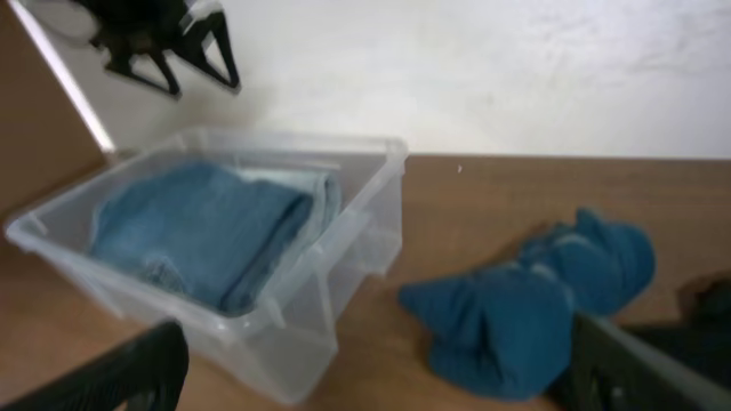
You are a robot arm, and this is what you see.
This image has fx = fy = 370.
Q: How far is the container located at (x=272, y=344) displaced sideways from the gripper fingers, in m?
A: 0.067 to the left
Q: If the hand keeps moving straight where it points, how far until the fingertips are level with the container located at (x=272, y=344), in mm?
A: 134
